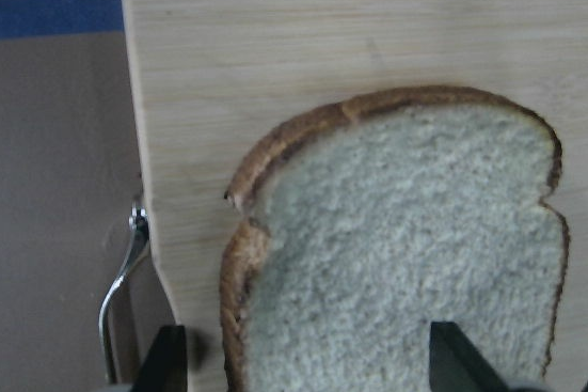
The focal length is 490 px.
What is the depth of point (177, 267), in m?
0.139
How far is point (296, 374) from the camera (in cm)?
14.4
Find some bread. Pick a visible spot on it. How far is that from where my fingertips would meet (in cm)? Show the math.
Where the fingertips would meet: at (306, 345), depth: about 16.0 cm
Bread: at (396, 212), depth: about 13.5 cm
Forward = object depth - fingertip depth = 13.5 - 16.0 = -2.5 cm
Right of the fingertips: about 2.3 cm
Down from the fingertips: about -4.6 cm
Straight-line distance = sqrt(forward^2 + right^2 + down^2) = sqrt((-2.5)^2 + 2.3^2 + (-4.6)^2) = 5.7 cm
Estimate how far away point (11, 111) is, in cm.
13.1
